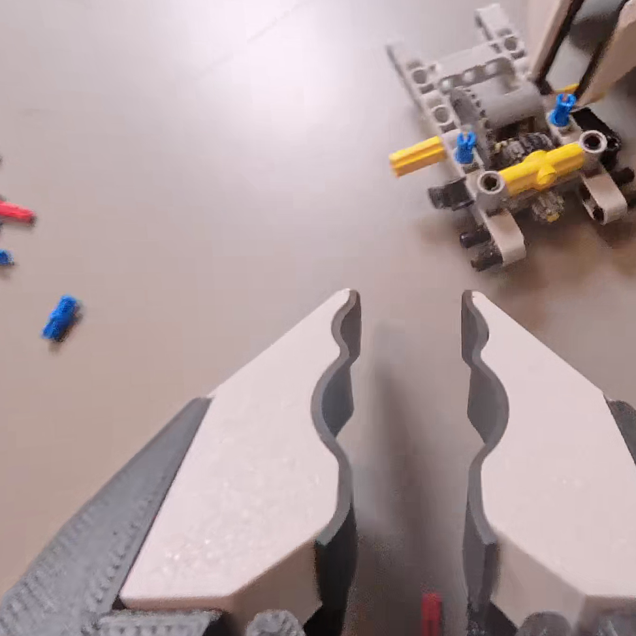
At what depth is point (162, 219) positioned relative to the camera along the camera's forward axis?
201 millimetres

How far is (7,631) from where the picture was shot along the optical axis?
65 mm

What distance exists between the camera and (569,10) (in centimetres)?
13.9

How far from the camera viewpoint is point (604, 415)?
0.083 metres

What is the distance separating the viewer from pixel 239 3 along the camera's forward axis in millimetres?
224
